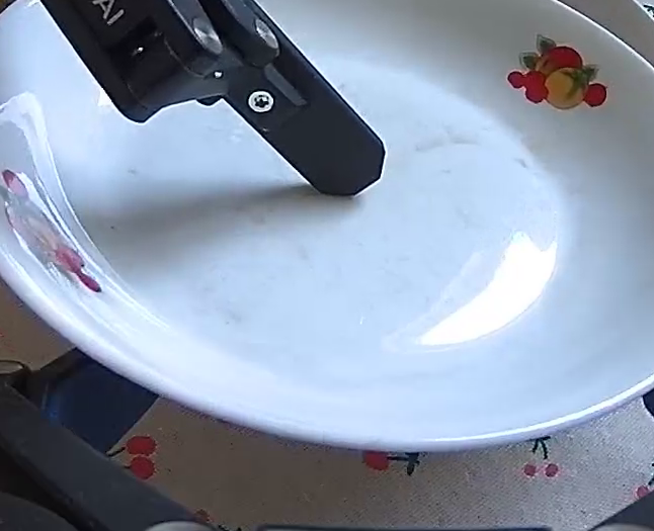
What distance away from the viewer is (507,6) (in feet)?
0.627

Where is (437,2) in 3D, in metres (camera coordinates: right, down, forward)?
(0.030, -0.072, 0.197)

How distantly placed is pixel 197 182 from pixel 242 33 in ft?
0.113

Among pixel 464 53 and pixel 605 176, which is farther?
pixel 464 53

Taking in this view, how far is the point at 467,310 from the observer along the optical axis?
14.7 centimetres

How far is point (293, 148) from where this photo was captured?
14.8cm

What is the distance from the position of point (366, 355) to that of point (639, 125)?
0.088 meters

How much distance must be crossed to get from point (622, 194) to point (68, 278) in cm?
11.7

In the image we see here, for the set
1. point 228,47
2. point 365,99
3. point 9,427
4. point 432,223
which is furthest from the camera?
point 365,99

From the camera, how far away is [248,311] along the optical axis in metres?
0.138

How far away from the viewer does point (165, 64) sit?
118 mm

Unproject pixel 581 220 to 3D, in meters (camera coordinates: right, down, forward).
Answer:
(0.056, -0.009, 0.160)

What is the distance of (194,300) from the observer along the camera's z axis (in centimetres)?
13.6

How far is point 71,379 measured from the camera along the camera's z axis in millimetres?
104

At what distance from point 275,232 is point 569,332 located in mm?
61

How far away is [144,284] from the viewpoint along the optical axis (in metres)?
0.133

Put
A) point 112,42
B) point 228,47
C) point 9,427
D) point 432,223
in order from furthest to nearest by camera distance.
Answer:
point 432,223, point 228,47, point 112,42, point 9,427

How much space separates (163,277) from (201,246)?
13 millimetres

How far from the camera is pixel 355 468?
18.7 centimetres

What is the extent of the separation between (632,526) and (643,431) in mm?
140

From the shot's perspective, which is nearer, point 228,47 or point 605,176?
point 228,47

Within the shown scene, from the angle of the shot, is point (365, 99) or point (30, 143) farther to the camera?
point (365, 99)

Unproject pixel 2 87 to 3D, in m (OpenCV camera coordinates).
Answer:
(-0.063, -0.032, 0.132)
